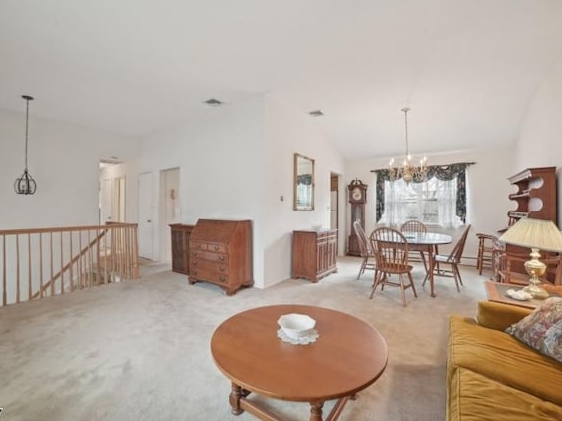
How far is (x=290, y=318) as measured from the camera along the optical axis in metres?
1.60

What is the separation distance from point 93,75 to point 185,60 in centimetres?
127

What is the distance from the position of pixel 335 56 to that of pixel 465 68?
160 centimetres

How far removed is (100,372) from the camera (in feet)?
5.79

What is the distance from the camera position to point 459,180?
5.54 m

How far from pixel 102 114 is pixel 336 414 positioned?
525cm

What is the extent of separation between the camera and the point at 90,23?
221cm

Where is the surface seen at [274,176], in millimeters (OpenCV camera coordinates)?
(-116, -522, 3928)

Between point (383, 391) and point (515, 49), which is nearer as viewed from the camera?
point (383, 391)

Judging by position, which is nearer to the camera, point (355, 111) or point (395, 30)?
point (395, 30)

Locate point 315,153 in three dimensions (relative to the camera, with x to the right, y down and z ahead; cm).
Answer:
(66, -111, 505)

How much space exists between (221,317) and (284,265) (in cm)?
164

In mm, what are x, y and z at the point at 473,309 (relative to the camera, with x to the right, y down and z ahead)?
(2185, 1129, 3100)

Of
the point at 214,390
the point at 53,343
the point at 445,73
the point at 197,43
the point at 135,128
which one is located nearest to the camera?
the point at 214,390

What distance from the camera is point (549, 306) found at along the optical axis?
5.05 ft

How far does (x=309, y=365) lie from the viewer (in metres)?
1.23

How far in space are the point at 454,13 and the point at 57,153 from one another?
19.7ft

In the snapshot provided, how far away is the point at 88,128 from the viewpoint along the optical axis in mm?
4914

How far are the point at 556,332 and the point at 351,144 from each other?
4.85 meters

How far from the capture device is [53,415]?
1.39 metres

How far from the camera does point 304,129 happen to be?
4.68m

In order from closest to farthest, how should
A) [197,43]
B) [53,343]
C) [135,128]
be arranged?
[53,343] < [197,43] < [135,128]

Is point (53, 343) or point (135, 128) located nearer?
point (53, 343)
